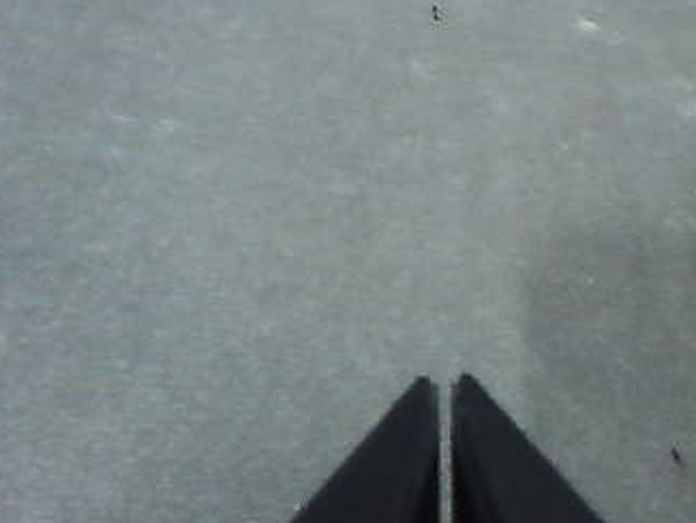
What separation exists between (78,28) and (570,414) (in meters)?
0.263

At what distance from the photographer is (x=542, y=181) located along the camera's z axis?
0.368 meters

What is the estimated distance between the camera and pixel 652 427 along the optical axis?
0.279 metres

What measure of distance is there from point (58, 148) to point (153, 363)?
0.352 feet

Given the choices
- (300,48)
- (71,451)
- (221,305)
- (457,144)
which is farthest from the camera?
(300,48)

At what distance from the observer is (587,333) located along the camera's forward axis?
30.6 centimetres

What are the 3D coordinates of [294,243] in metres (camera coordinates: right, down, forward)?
(-0.018, -0.006, 0.326)

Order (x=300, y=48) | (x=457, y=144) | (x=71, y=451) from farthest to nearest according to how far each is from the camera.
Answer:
(x=300, y=48)
(x=457, y=144)
(x=71, y=451)

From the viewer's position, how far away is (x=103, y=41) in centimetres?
40.9

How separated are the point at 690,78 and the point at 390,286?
8.56 inches

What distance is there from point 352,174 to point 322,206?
23mm

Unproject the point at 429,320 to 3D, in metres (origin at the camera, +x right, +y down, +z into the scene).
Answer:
(0.025, 0.018, 0.304)

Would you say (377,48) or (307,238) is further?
(377,48)

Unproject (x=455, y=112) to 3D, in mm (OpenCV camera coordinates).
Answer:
(44, -62, 398)

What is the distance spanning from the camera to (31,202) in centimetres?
32.8

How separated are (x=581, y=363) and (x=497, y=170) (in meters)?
0.100

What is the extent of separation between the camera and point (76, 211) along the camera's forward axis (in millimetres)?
327

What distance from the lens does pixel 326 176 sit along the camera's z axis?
35.5 centimetres

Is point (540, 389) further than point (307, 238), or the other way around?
point (307, 238)

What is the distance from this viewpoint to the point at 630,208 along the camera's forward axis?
359 millimetres

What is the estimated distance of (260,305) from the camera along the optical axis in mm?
302
